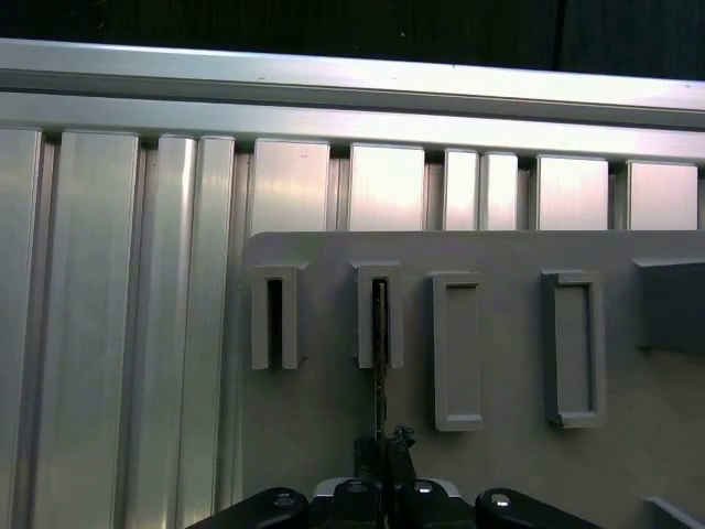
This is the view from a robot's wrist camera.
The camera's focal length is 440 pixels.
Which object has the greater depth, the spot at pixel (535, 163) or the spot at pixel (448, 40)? The spot at pixel (448, 40).
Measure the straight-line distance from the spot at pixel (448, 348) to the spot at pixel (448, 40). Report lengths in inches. 41.8 in.
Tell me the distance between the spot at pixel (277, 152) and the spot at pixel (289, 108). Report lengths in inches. 0.8 in.
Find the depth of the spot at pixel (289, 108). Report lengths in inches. 7.1 in.
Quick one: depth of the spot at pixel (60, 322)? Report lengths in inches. 6.9 in.
